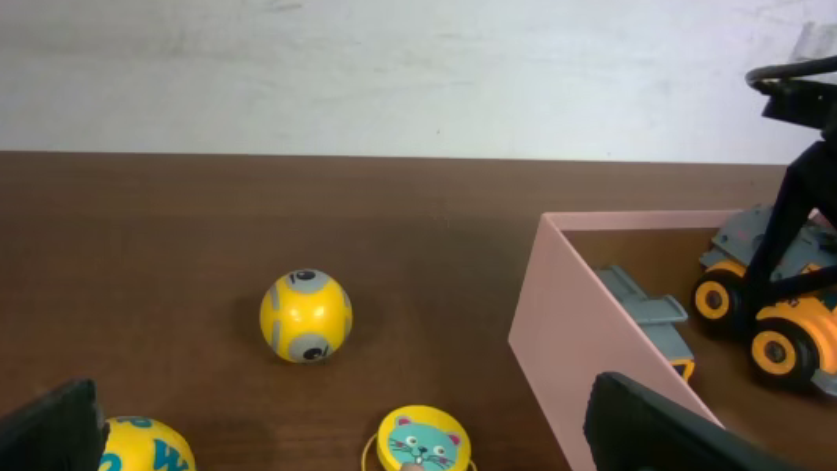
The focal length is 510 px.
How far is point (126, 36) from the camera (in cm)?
54.5
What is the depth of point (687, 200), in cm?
56.3
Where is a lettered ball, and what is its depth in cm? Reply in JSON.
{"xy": [305, 305], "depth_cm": 30.5}
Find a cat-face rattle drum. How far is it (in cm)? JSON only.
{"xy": [423, 441], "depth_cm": 27.3}
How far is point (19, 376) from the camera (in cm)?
31.1
